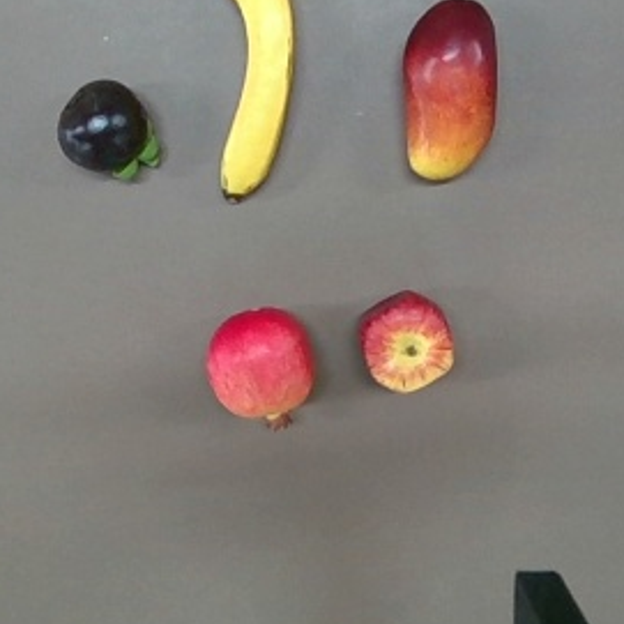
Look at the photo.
50 mm: is the red fruit at [263, 369] wider than that?

yes

What depth does the camera see the red fruit at [263, 369] at? Tell me briefly.

Close to 606 mm.

